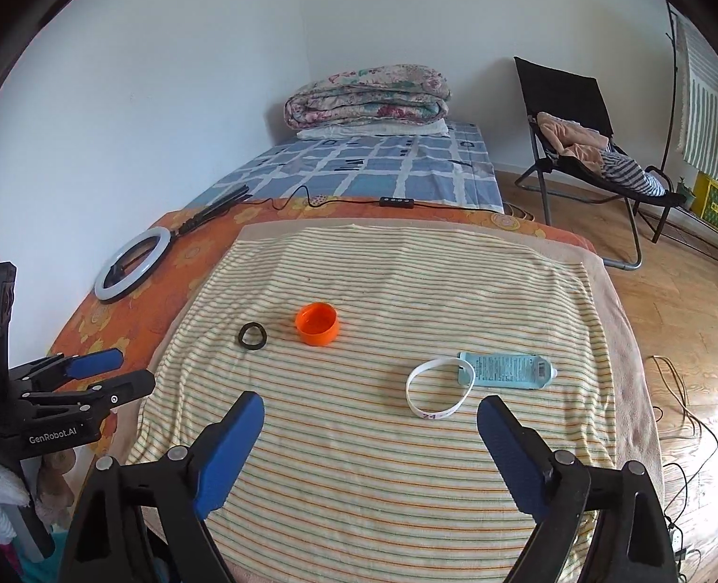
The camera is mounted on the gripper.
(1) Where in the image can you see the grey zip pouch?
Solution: I'd need a view that shows the grey zip pouch, and this one doesn't.
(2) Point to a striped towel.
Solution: (390, 278)
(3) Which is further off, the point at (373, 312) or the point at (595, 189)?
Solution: the point at (595, 189)
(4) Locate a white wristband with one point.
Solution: (440, 387)
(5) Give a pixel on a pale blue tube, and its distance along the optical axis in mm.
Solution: (507, 370), 253 millimeters
